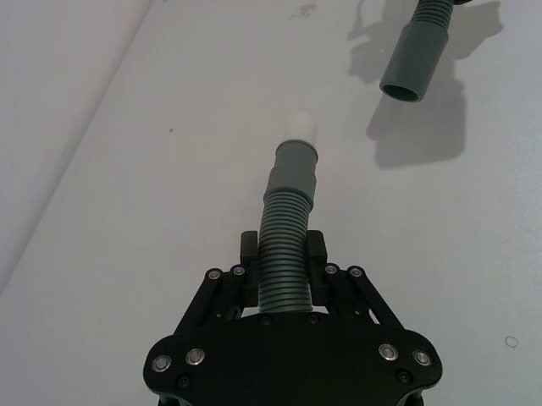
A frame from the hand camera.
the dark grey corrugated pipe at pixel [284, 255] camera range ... 0.150 metres
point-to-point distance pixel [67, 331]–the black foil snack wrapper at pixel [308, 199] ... black foil snack wrapper not visible
